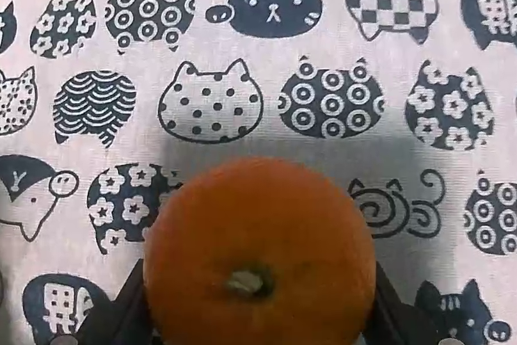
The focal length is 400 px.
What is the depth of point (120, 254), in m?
0.141
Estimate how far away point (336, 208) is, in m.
0.089
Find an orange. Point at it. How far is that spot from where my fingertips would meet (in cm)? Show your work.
Where the fingertips would meet: at (260, 279), depth ≈ 12.9 cm
Orange: at (261, 260), depth ≈ 8.0 cm
Ahead = object depth - fingertip depth = 8.0 - 12.9 = -4.9 cm
Right of the fingertips ≈ 0.0 cm
Down from the fingertips ≈ -1.8 cm
Distance = sqrt(ahead^2 + right^2 + down^2) = sqrt((-4.9)^2 + 0.0^2 + (-1.8)^2) = 5.2 cm
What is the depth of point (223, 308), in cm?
7.9
